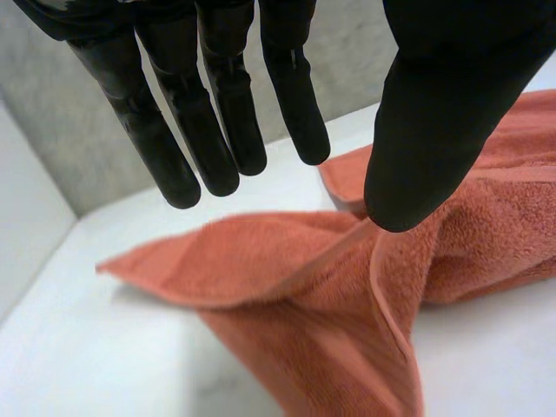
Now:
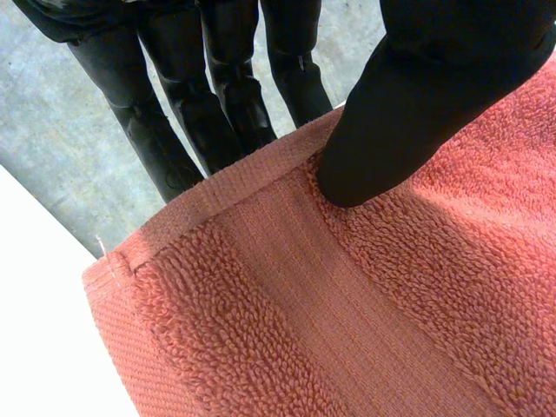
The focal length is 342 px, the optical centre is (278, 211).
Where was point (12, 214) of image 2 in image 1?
[6, 154]
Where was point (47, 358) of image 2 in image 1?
[14, 283]
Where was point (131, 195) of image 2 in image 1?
[118, 162]
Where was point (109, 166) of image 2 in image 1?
[102, 133]
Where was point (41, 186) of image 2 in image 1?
[37, 135]
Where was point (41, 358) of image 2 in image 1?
[9, 282]
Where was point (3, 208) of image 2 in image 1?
out of view
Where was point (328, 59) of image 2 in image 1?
[320, 79]
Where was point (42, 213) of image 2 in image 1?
[33, 159]
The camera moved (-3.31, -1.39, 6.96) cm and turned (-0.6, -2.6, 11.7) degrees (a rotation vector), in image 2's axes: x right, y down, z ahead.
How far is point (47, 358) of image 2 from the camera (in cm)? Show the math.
Match in image 1: (14, 283)
Lens distortion: small
Without the rotation = (14, 283) rotated by (0.6, 2.6, -11.7) degrees = (57, 326)
Shift in y = 326 − 358 = -32 px
Pixels from centre = 326 − 211 = 115 px
Depth = (focal length × move down − pixels from centre × move ahead) / shift = (342 × (-1.39) − 115 × 6.96) / (-32) = (-475.38 − 800.4) / (-32) = -1275.78 / (-32) = 39.9 cm
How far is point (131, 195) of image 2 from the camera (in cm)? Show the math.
Match in image 1: (118, 162)
Lens distortion: small
Without the rotation = (118, 162) rotated by (0.6, 2.6, -11.7) degrees = (130, 191)
Shift in y = 191 − 195 = -4 px, too small to triangulate
Depth ≈ 63.8 cm
